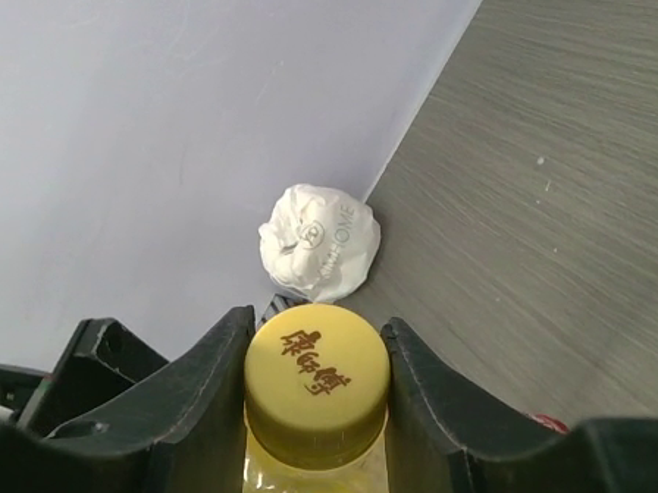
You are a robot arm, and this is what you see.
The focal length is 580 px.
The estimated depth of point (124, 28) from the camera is 627 mm.
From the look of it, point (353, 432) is 118 mm from the camera.
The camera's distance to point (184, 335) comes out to 853 mm.
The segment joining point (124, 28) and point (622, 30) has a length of 506 mm.
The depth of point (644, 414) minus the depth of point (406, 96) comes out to -383 mm.
